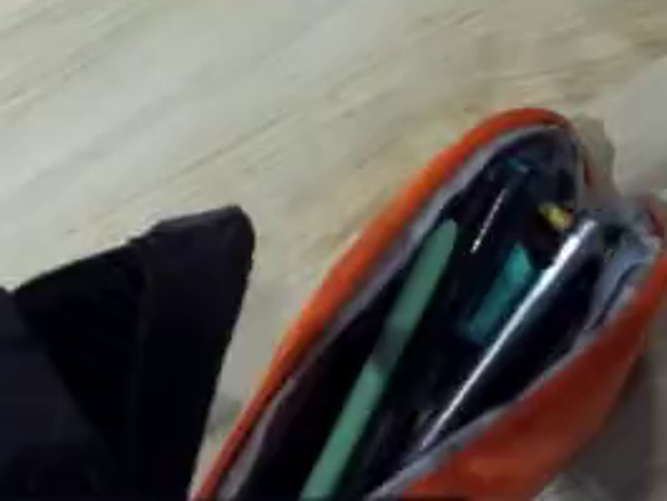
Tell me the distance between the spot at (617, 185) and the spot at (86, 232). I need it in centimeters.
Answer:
23.6 cm
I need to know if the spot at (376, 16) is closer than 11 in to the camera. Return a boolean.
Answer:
false
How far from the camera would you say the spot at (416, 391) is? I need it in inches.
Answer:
12.4 in
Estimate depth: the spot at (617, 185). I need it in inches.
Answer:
13.3 in
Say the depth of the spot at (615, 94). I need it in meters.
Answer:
0.340 m
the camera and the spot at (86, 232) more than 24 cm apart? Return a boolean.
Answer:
true
